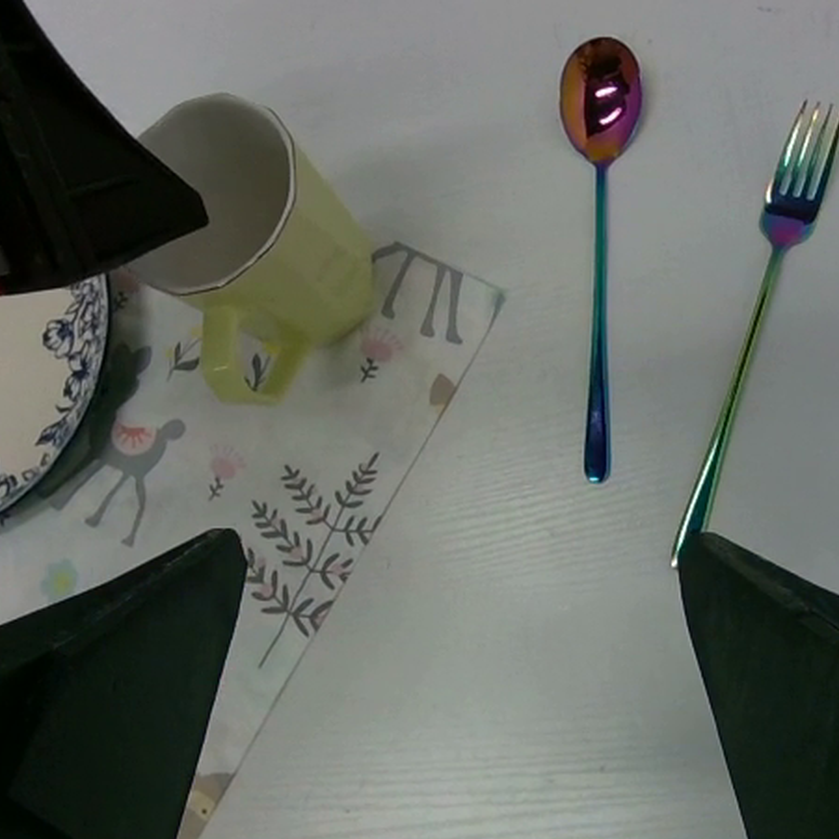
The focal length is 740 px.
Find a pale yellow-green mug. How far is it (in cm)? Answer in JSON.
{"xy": [279, 265], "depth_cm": 27.6}
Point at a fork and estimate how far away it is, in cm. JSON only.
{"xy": [795, 190], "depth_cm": 32.3}
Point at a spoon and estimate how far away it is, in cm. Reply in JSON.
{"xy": [601, 73], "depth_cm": 33.5}
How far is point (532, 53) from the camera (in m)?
0.373
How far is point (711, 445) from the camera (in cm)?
31.8
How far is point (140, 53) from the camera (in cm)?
44.6
